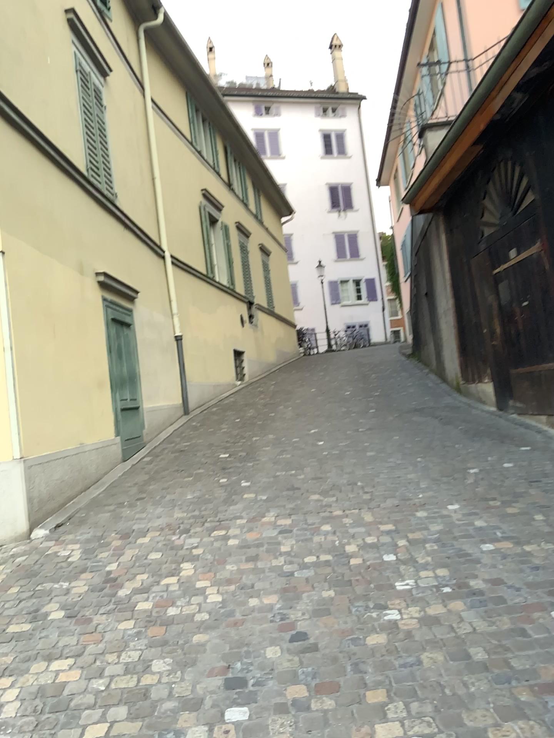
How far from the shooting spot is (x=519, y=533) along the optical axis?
381 cm

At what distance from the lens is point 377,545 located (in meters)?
3.89

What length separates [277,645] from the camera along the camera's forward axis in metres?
2.80

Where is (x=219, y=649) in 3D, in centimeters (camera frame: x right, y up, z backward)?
(-27, -129, -283)

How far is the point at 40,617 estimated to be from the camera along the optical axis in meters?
3.31

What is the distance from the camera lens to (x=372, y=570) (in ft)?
11.5

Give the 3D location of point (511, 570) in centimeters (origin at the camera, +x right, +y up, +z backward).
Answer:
(125, -110, -332)

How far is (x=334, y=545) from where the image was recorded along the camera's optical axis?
156 inches

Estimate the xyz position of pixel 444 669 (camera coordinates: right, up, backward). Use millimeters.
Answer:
(674, -1225, -2498)

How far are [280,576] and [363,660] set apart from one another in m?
1.00

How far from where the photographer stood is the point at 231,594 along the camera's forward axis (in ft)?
11.1

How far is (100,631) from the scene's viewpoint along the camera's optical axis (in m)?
3.08

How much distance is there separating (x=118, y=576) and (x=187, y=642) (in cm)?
100

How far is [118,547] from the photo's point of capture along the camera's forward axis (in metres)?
4.23
